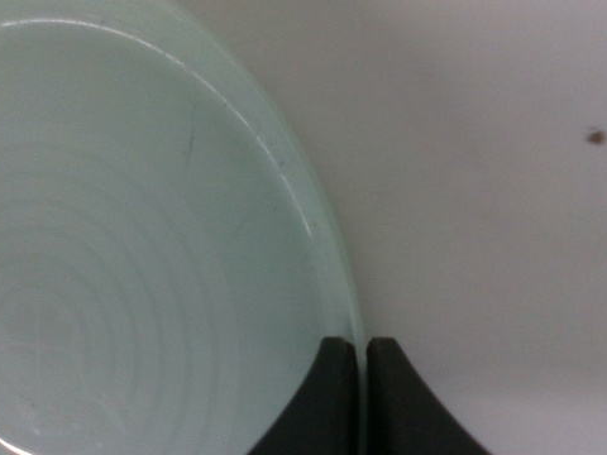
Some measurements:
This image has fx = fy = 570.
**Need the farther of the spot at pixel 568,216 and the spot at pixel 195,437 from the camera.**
The spot at pixel 195,437.

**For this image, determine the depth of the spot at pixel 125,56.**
13.7cm.

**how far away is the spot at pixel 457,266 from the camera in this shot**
11.7cm.

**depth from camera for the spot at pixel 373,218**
12.2cm.

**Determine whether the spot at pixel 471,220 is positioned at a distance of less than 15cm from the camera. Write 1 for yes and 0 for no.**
1

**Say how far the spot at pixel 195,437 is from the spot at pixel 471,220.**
8.0cm.

